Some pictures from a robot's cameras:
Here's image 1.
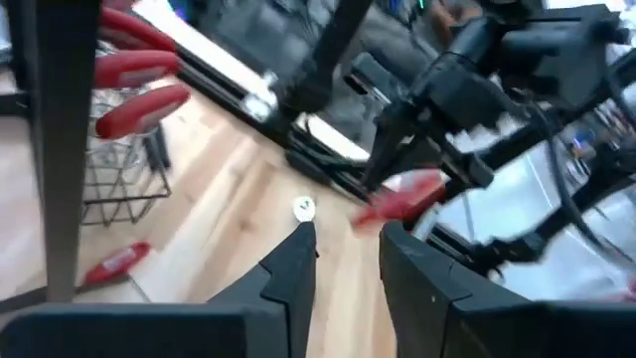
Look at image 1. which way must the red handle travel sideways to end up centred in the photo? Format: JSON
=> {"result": "right"}
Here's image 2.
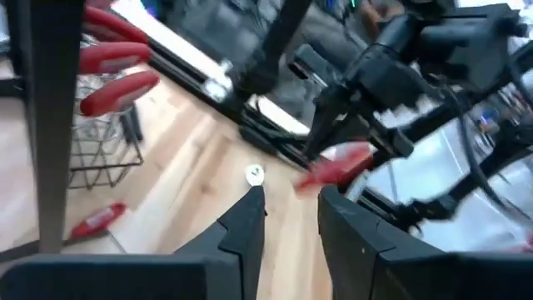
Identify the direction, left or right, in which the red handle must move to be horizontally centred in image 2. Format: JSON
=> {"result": "right"}
